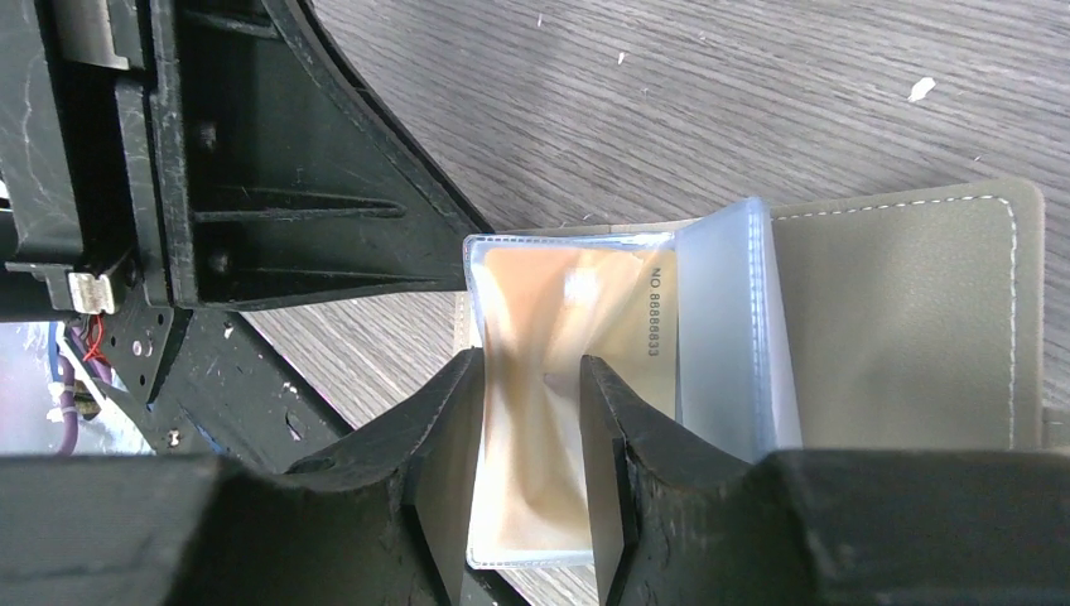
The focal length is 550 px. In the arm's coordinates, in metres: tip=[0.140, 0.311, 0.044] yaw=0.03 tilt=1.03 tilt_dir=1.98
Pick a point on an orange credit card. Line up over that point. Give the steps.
Orange credit card: pixel (568, 309)
Going straight down, the gripper lands at: (536, 365)
Error right in the image ≈ 0.007 m
Error up in the image ≈ 0.016 m
Image right, in the arm's axes = (cos(yaw), sin(yaw)) = (cos(0.03), sin(0.03)) = (1.000, 0.030)
Image up, in the arm's axes = (-sin(yaw), cos(yaw)) = (-0.030, 1.000)
Move = error right · image right + error up · image up = 0.007 · (1.000, 0.030) + 0.016 · (-0.030, 1.000) = (0.007, 0.016) m
Target = tip + move = (0.140, 0.311) + (0.007, 0.016) = (0.147, 0.327) m
Distance to move = √(0.007² + 0.016²) = 0.017 m
Already lined up (within 0.02 m)? 0.017 < 0.02, so yes
